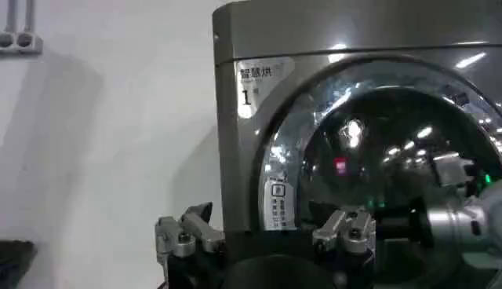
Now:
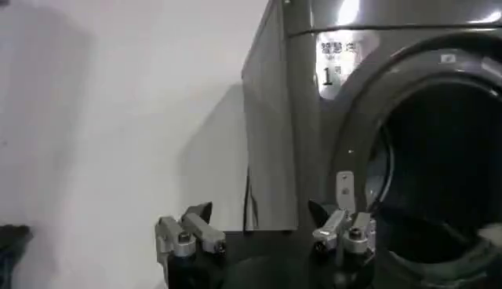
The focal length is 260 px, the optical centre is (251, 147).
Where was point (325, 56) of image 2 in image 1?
[244, 80]
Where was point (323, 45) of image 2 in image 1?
[242, 71]
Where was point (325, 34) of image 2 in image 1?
[244, 62]
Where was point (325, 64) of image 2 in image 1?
[244, 87]
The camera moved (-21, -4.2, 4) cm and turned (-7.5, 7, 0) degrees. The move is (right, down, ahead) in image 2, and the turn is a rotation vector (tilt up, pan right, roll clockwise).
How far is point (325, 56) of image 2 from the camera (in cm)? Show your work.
In image 1: (244, 80)
Lens distortion: small
With the camera's turn undone = (244, 80) rotated by (7.5, -7, 0) degrees = (211, 41)
Disparity in x = 211 - 325 = -114 px
Pixels from centre = 211 - 251 = -40 px
Depth = (focal length * move right - pixels from centre * move ahead) / disparity = (260 * (-21) - (-40) * 4) / (-114) = (-5460 - (-160)) / (-114) = -5300 / (-114) = 46.5 cm
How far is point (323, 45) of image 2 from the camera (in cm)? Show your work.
In image 1: (242, 71)
Lens distortion: small
With the camera's turn undone = (242, 71) rotated by (7.5, -7, 0) degrees = (209, 31)
Disparity in x = 209 - 323 = -114 px
Pixels from centre = 209 - 251 = -42 px
Depth = (focal length * move right - pixels from centre * move ahead) / disparity = (260 * (-21) - (-42) * 4) / (-114) = (-5460 - (-168)) / (-114) = -5292 / (-114) = 46.4 cm
